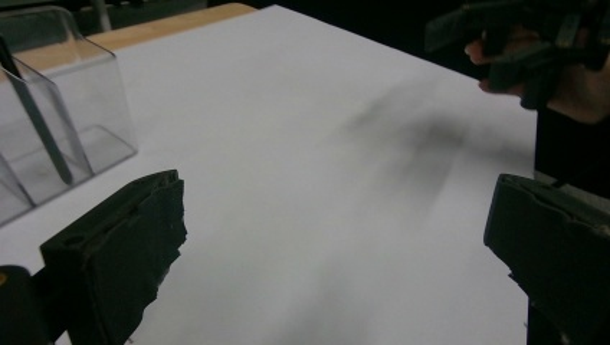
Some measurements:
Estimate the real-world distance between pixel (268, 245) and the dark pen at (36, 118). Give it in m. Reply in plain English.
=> The direct distance between pixel (268, 245) and the dark pen at (36, 118) works out to 0.165 meters.
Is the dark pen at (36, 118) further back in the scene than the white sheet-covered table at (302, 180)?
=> No.
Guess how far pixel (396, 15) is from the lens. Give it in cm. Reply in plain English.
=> Relative to the camera, pixel (396, 15) sits at a depth of 103.6 centimeters.
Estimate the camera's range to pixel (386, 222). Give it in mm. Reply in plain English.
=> Pixel (386, 222) sits 261 millimeters from the camera.
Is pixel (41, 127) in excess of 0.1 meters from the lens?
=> Yes.
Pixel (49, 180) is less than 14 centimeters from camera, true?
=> No.
